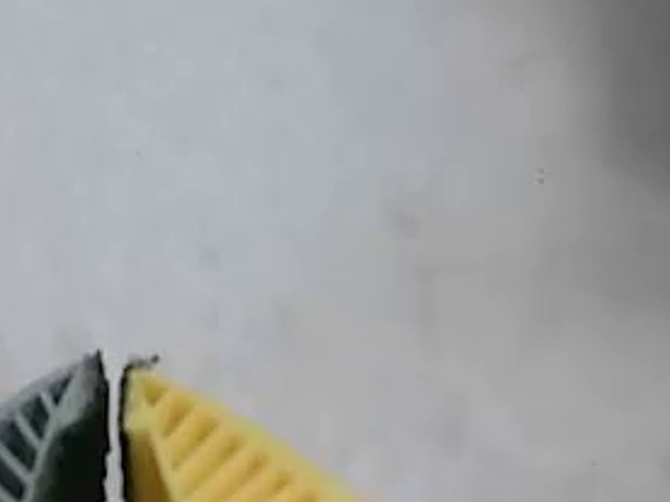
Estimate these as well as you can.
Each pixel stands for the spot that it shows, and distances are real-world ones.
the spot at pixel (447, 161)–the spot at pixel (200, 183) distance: 6 centimeters
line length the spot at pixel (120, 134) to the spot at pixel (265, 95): 4 centimeters
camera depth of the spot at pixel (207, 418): 13 centimeters
